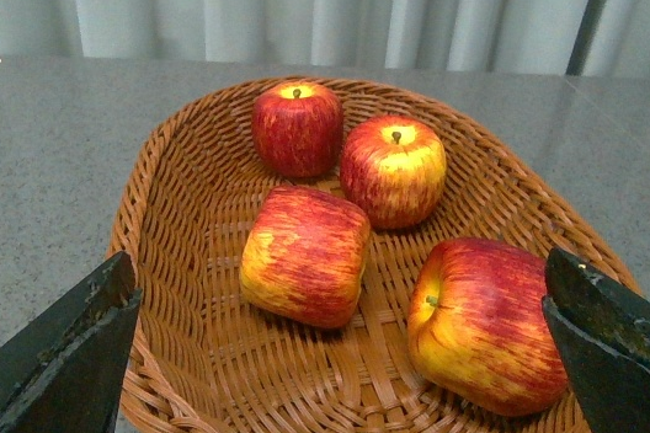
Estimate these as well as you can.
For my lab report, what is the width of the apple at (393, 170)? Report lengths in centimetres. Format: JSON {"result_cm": 6.7}
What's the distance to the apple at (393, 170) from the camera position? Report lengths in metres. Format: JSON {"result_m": 0.298}
